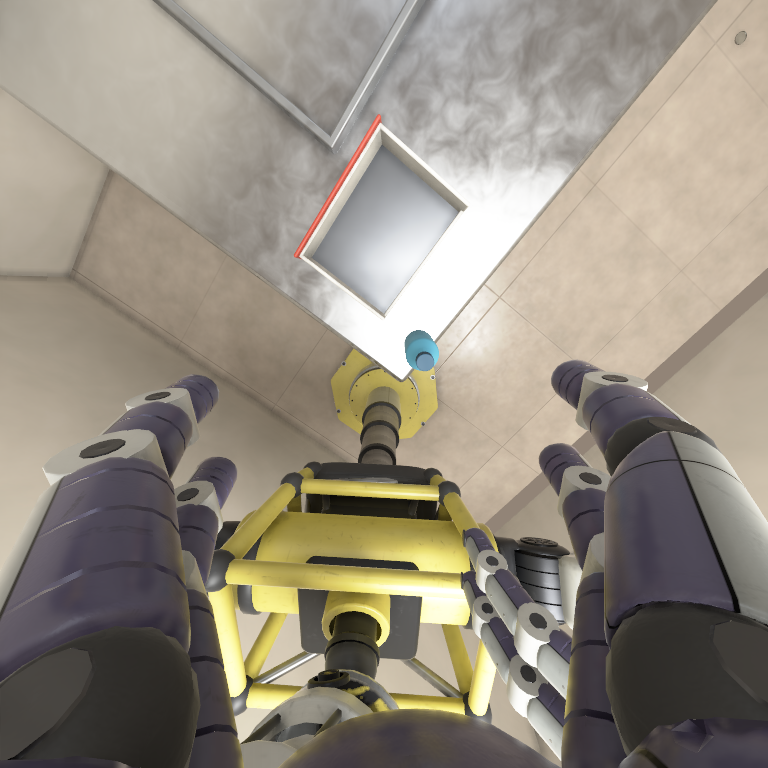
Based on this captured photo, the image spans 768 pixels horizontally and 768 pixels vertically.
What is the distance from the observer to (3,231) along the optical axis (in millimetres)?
1204

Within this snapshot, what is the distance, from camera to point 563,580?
53.9 cm

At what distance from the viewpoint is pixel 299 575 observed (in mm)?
438

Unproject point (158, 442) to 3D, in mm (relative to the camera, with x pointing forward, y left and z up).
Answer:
(115, 86, -22)

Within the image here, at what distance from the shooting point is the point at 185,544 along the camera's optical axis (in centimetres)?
13.6

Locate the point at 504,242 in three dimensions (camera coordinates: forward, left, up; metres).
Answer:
(0.665, -0.265, 0.312)

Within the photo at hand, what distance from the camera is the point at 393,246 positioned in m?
0.669

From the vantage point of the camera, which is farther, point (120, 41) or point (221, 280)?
point (221, 280)

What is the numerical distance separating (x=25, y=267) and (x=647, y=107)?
109.26 inches

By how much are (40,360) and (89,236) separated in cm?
78.4

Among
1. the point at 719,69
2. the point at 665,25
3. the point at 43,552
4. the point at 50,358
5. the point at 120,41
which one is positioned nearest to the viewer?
the point at 43,552

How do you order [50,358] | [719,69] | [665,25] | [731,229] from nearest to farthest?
[665,25], [50,358], [719,69], [731,229]

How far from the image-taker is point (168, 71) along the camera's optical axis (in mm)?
594

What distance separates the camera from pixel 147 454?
101mm

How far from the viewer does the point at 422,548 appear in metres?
0.553

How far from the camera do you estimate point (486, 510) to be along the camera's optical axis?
1.907 metres

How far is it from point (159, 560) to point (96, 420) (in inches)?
54.36

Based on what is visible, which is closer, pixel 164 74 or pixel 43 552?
pixel 43 552

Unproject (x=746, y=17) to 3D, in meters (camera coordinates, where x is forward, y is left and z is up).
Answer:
(1.155, -1.387, 1.403)

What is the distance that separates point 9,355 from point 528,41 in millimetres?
1720

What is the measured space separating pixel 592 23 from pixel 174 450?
3.042 ft

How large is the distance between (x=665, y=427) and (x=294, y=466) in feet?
5.114
